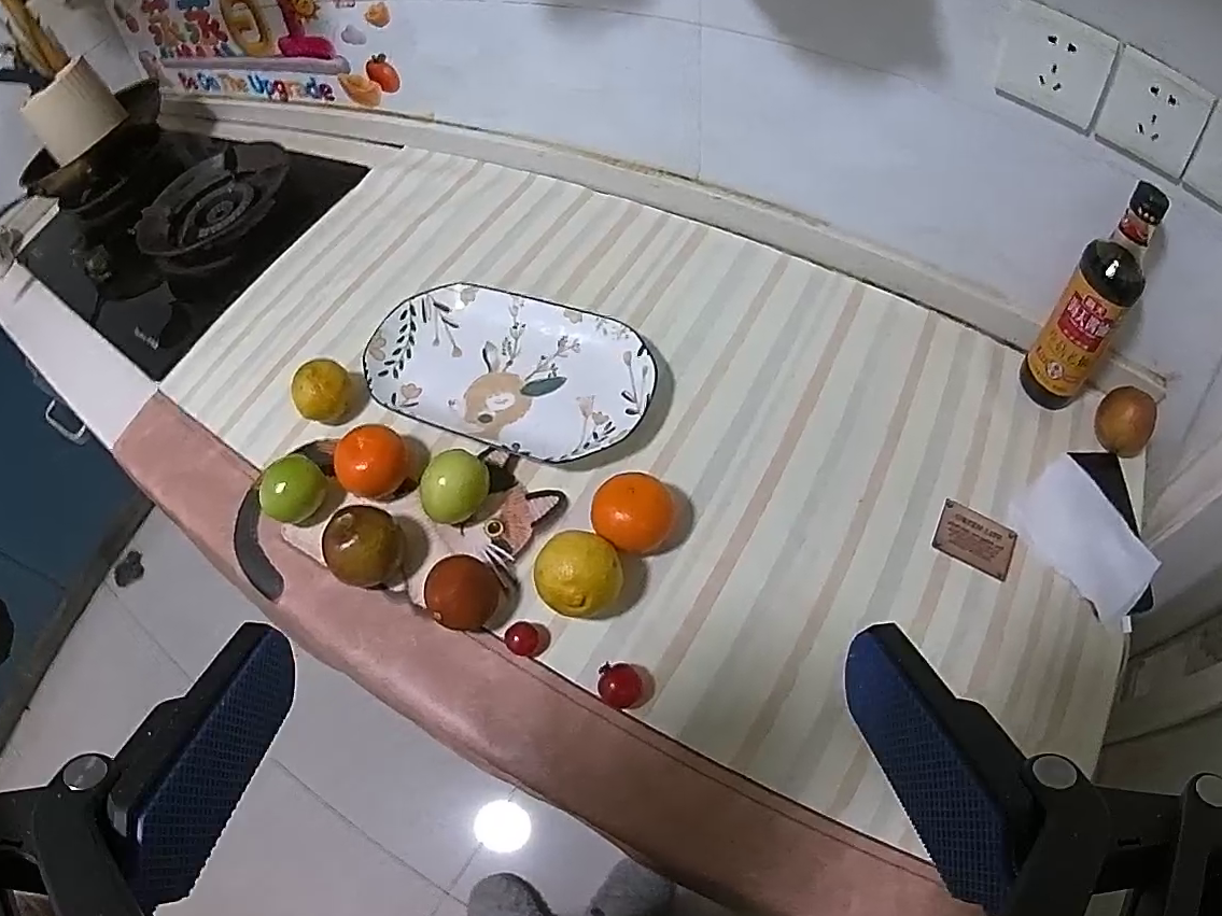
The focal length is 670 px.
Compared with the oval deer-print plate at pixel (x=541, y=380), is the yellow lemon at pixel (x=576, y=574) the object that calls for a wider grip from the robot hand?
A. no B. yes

A.

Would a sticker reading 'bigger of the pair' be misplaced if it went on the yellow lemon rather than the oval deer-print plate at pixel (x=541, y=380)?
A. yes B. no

A.

